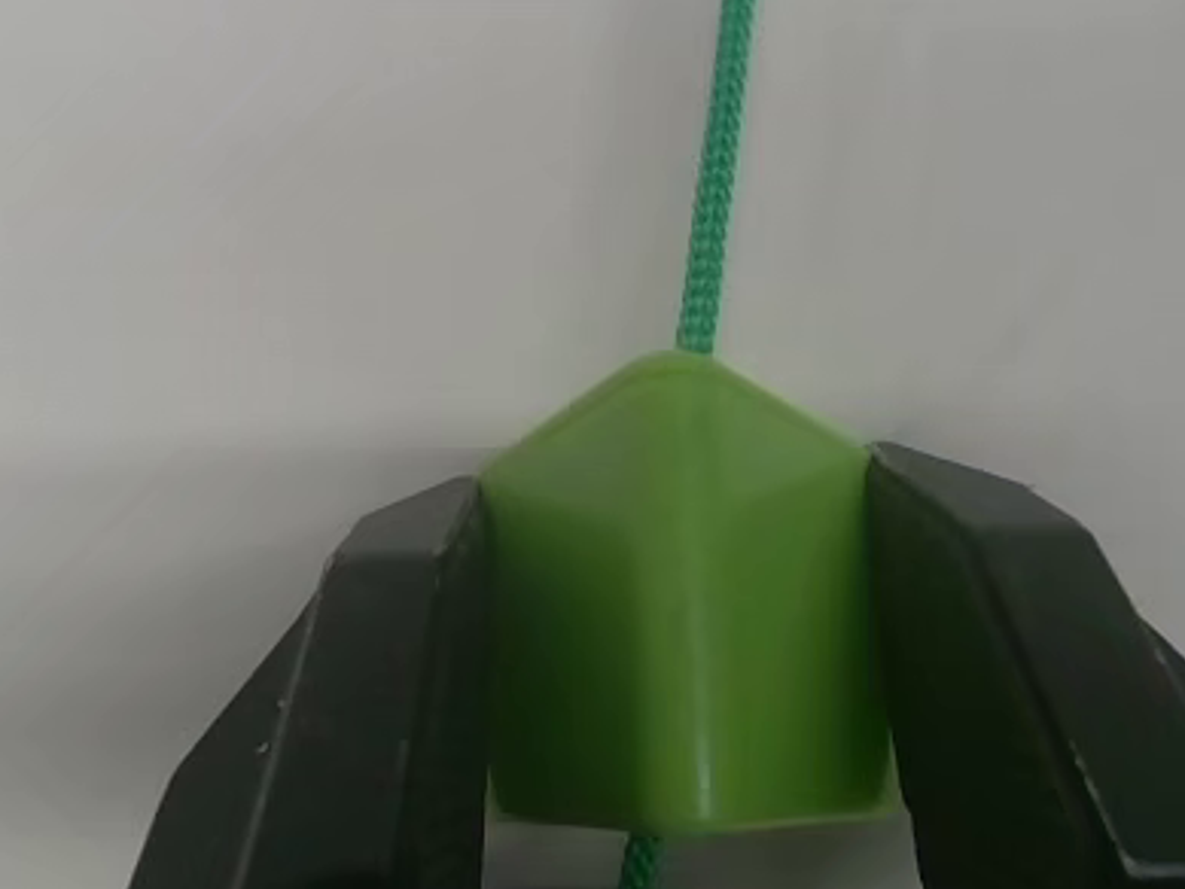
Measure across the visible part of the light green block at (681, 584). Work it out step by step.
Physical size: about 3.5 cm
Edges: (668, 354), (696, 832)
Apparent size = sqrt((696 - 668)^2 + (832 - 354)^2) = 479 px
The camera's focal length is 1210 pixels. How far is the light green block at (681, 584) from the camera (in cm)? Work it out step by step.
Depth = focal length * physical size / apparent size = 1210 * 3.5 / 479 = 8.8 cm
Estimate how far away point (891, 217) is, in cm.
10.5
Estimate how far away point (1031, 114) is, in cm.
10.5
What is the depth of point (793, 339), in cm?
10.5
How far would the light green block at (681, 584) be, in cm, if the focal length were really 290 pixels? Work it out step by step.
Depth = focal length * physical size / apparent size = 290 * 3.5 / 479 = 2.1 cm
